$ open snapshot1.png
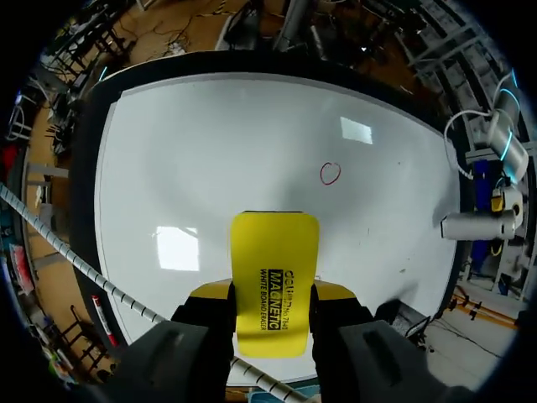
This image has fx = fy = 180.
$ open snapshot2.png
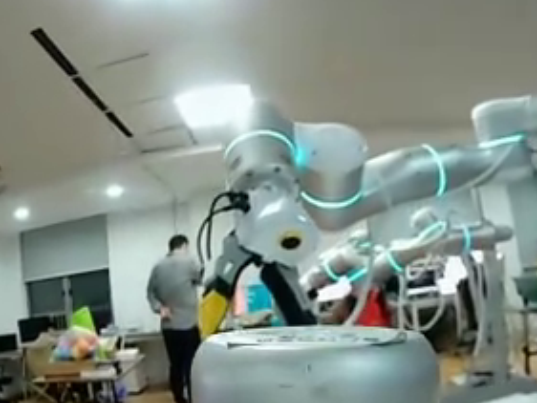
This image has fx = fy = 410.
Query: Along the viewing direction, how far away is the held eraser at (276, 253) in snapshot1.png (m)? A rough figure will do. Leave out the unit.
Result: 0.09
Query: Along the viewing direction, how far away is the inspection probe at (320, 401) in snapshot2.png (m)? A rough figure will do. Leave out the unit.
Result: 0.06
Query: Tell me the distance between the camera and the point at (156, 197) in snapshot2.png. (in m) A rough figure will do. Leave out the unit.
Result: 4.99
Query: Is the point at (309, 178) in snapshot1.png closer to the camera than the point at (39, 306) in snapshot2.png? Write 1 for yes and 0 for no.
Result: 1
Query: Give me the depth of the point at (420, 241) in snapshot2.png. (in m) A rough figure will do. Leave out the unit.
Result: 1.50
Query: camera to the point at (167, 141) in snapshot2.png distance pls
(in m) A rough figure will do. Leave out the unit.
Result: 3.86
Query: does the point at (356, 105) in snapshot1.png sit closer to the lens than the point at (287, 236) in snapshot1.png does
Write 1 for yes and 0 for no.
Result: 0
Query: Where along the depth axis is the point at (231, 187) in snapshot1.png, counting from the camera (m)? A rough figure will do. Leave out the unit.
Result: 0.22
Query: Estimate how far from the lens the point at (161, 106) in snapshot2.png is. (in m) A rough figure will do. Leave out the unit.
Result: 3.17
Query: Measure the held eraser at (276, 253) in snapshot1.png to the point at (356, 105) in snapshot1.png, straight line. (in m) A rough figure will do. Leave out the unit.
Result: 0.29
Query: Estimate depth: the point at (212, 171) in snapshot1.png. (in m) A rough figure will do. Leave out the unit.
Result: 0.21
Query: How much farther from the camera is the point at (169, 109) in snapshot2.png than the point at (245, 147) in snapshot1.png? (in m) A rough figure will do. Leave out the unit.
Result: 3.04
